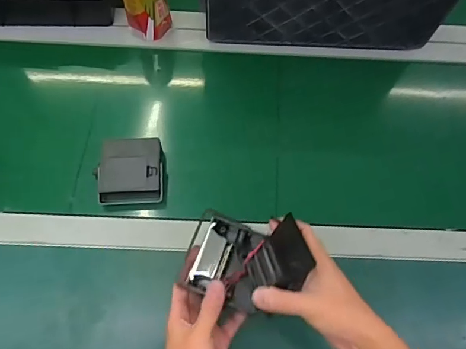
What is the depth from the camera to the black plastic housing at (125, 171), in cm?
59.8
